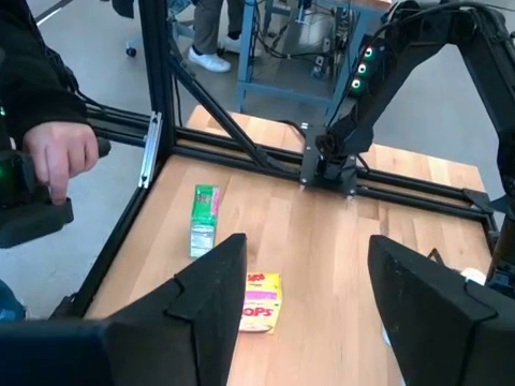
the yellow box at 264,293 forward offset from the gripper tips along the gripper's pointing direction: 28.9 cm
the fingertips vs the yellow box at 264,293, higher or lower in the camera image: higher
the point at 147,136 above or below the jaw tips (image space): above
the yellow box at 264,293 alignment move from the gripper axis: left by 3.0 cm / down by 23.4 cm
